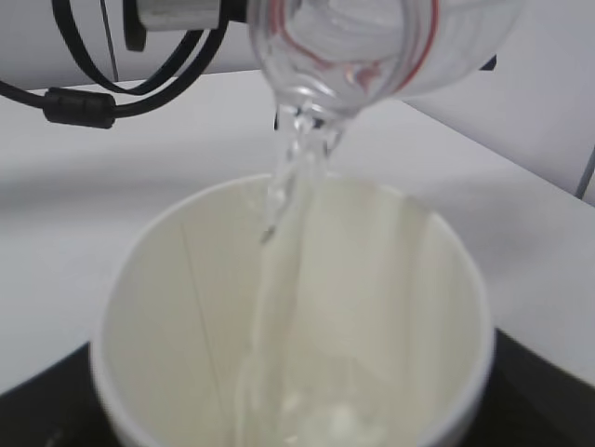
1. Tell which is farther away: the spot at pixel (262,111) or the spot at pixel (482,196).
spot at pixel (262,111)
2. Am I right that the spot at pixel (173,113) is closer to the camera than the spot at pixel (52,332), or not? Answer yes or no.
no
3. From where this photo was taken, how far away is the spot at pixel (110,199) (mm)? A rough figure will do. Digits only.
364
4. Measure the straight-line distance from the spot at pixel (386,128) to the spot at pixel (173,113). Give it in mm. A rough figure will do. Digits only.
252
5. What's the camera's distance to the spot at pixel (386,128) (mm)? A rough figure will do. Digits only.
494
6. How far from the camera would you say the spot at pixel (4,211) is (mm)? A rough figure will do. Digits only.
350
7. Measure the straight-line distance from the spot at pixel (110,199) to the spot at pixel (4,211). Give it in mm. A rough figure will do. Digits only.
76
